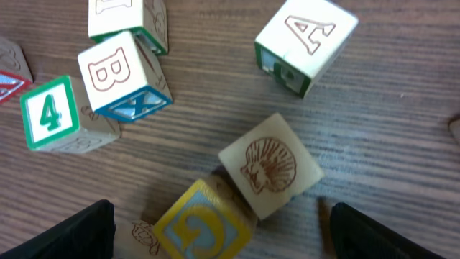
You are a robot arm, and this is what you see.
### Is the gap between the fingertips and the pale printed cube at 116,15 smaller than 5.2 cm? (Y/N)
N

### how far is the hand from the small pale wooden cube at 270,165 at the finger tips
It measures 2.7 cm.

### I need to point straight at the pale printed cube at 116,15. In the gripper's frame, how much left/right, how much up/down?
It's 5.4 cm to the left and 7.4 cm up in the gripper's frame.

